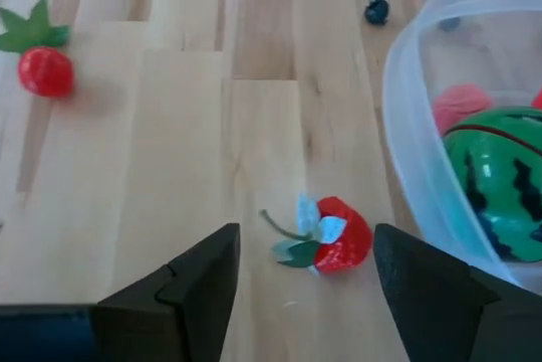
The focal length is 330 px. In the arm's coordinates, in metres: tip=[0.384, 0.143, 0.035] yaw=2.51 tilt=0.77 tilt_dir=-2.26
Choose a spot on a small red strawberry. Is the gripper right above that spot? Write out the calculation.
Small red strawberry: pixel (341, 239)
Where the gripper would land: (305, 257)
Gap right in the picture ≈ 0.014 m
Gap up in the picture ≈ 0.006 m
Picture right, in the arm's axes = (cos(yaw), sin(yaw)) = (cos(2.51), sin(2.51)) = (-0.807, 0.590)
Picture up, in the arm's axes = (-sin(yaw), cos(yaw)) = (-0.590, -0.807)
Move = gap right × picture right + gap up × picture up = 0.014 × (-0.807, 0.590) + 0.006 × (-0.590, -0.807) = (-0.015, 0.003) m
New position = tip + move = (0.384, 0.143) + (-0.015, 0.003) = (0.369, 0.146) m
Length of the move = √((-0.015)² + 0.003²) = 0.015 m
Lined up (within 0.02 m)? 0.015 < 0.02, so yes
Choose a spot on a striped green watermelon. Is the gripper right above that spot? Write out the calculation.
Striped green watermelon: pixel (523, 191)
Where the gripper would land: (305, 257)
Gap right in the picture ≈ 0.071 m
Gap up in the picture ≈ 0.016 m
Picture right, in the arm's axes = (cos(yaw), sin(yaw)) = (cos(2.51), sin(2.51)) = (-0.807, 0.590)
Picture up, in the arm's axes = (-sin(yaw), cos(yaw)) = (-0.590, -0.807)
Move = gap right × picture right + gap up × picture up = 0.071 × (-0.807, 0.590) + 0.016 × (-0.590, -0.807) = (-0.067, 0.029) m
New position = tip + move = (0.384, 0.143) + (-0.067, 0.029) = (0.317, 0.172) m
Length of the move = √((-0.067)² + 0.029²) = 0.073 m
Lined up (within 0.02 m)? 0.073 ≥ 0.02, so no
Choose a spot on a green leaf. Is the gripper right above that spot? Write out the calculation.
Green leaf: pixel (29, 33)
Where the gripper would land: (305, 257)
Gap right in the picture ≈ -0.152 m
Gap up in the picture ≈ 0.123 m
Picture right, in the arm's axes = (cos(yaw), sin(yaw)) = (cos(2.51), sin(2.51)) = (-0.807, 0.590)
Picture up, in the arm's axes = (-sin(yaw), cos(yaw)) = (-0.590, -0.807)
Move = gap right × picture right + gap up × picture up = -0.152 × (-0.807, 0.590) + 0.123 × (-0.590, -0.807) = (0.050, -0.189) m
New position = tip + move = (0.384, 0.143) + (0.050, -0.189) = (0.434, -0.046) m
Length of the move = √(0.050² + (-0.189)²) = 0.196 m
Lined up (within 0.02 m)? 0.196 ≥ 0.02, so no
